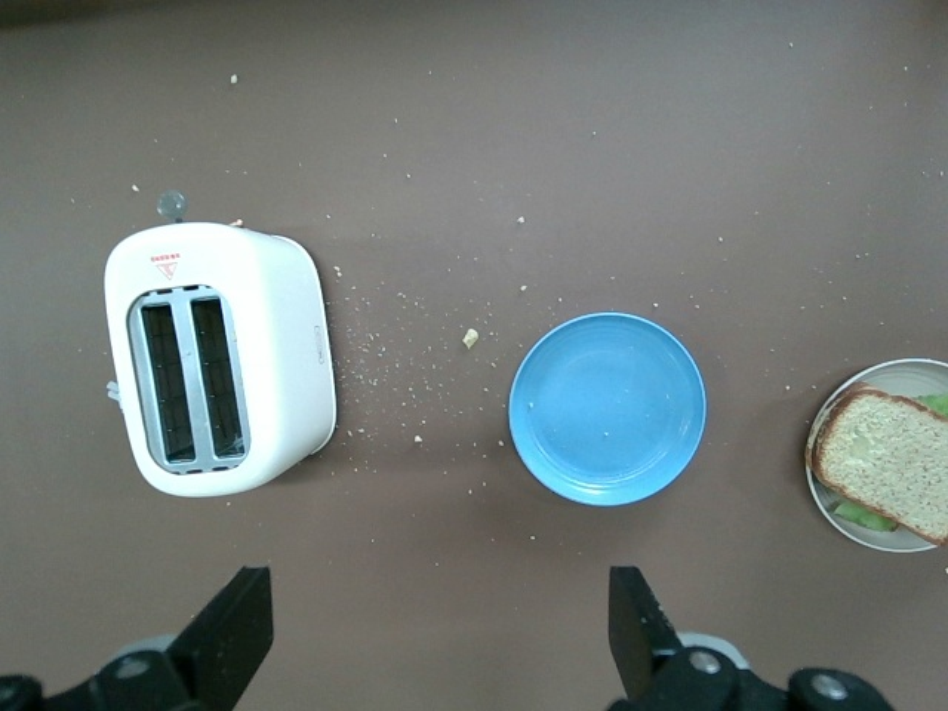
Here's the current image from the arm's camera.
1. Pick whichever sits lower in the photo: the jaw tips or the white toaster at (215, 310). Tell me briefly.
In the photo, the jaw tips appear lower than the white toaster at (215, 310).
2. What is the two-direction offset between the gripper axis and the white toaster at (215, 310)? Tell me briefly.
Correction is 20.4 cm to the left and 7.8 cm up.
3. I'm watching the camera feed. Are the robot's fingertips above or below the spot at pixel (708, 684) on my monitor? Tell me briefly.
In the shot, the robot's fingertips are above the spot at pixel (708, 684).
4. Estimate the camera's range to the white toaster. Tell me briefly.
Looks like 46.4 cm.
